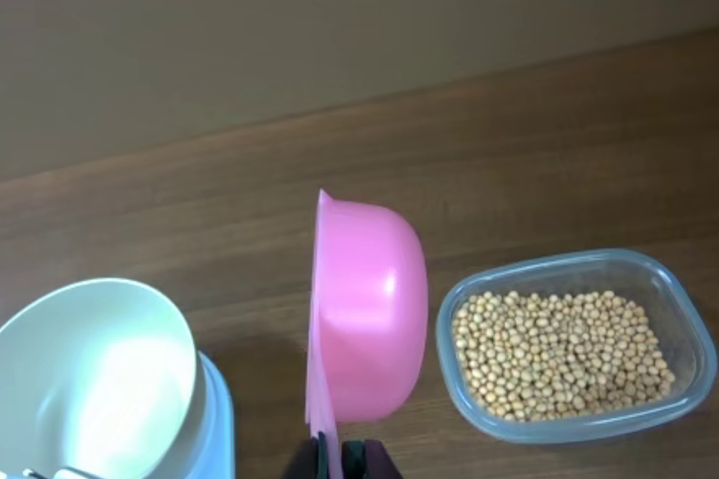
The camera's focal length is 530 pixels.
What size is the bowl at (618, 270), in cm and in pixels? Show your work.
Real size: about 16.3 cm
Edges: (443, 371), (703, 324)
Apparent size = sqrt((703 - 443)^2 + (371 - 324)^2) = 264 px
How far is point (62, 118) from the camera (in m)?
0.562
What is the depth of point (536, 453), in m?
0.369
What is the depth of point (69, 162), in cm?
61.0
